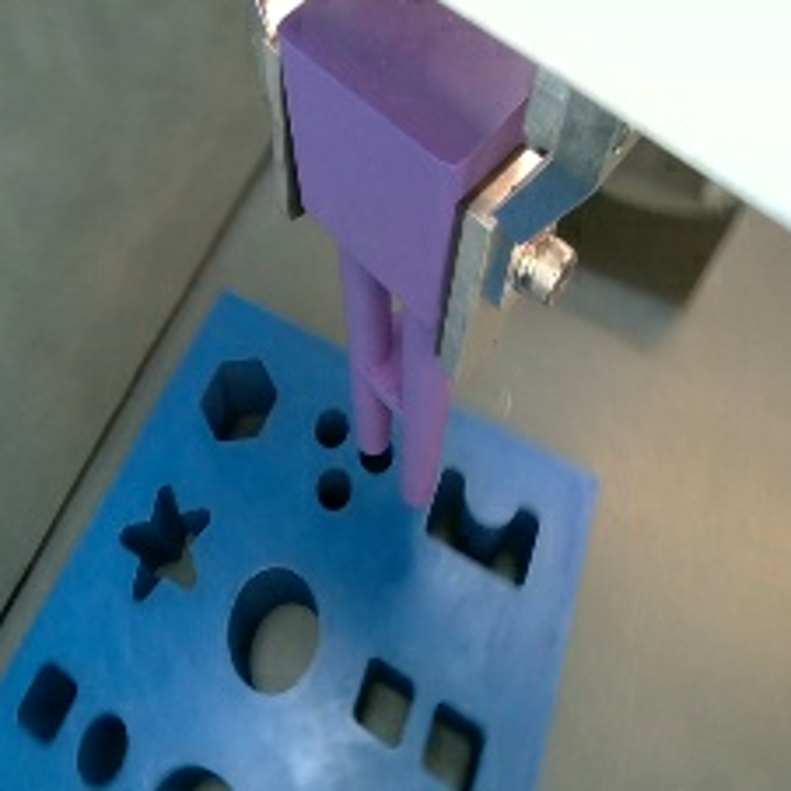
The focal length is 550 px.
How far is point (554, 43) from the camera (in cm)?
7.7
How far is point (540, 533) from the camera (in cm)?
26.6
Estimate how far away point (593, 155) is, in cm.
10.1
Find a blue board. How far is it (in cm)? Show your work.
Position in the image: (131, 687)
Edges: (78, 547), (537, 773)
Size in pixels = sqrt((537 - 78)^2 + (773 - 547)^2) = 512 px
Physical size: about 22.9 cm
Distance = focal length * physical size / size in pixels = 550 * 22.9 / 512 = 24.6 cm
